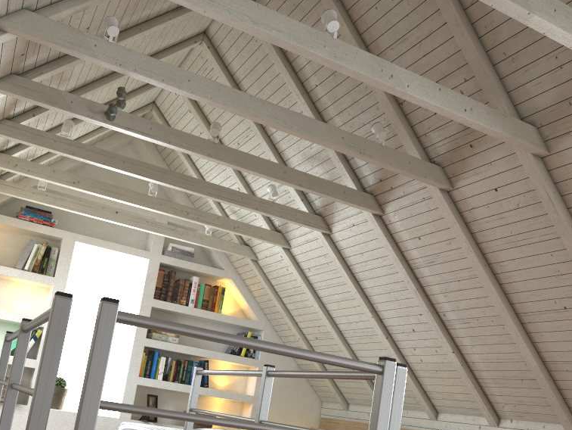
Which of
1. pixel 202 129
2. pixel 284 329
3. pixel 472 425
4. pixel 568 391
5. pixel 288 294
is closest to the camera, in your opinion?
pixel 568 391

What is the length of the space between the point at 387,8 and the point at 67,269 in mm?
3347

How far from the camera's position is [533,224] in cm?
304

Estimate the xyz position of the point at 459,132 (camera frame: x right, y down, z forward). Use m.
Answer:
(0.79, -0.37, 3.11)

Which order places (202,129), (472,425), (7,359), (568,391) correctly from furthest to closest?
(202,129)
(472,425)
(568,391)
(7,359)

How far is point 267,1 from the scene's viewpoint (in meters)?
3.70

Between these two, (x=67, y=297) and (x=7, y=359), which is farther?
(x=7, y=359)

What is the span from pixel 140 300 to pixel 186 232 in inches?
30.0

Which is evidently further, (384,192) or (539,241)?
(384,192)

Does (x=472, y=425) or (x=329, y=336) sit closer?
(x=472, y=425)

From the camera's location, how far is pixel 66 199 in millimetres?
4857

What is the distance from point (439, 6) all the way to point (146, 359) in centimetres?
374

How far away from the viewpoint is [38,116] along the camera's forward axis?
12.5 feet

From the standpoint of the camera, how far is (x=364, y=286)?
440 centimetres

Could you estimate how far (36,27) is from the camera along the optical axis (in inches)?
101

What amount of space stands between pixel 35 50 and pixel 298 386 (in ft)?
12.7

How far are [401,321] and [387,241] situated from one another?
68 cm

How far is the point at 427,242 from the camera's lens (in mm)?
3675

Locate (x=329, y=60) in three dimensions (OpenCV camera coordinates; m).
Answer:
(0.15, -0.52, 2.39)

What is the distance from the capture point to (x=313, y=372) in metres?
1.96

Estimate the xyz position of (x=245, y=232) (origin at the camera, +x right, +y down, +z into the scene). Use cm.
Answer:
(-29, 13, 476)

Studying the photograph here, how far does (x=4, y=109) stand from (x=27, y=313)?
7.50ft

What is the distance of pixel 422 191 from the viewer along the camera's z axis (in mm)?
3500
